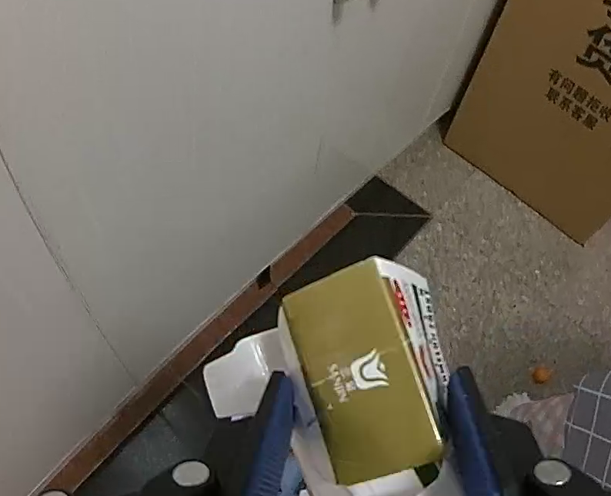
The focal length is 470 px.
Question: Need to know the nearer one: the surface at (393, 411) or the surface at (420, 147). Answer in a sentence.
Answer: Looking at the surface at (393, 411) and the surface at (420, 147), what sits nearer the lens is the surface at (393, 411).

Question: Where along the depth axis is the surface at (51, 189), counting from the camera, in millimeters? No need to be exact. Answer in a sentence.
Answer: In camera coordinates, the surface at (51, 189) has a depth of 317 mm.

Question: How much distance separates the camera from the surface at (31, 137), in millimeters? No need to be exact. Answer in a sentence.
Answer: From where the picture was taken, the surface at (31, 137) is about 273 mm away.

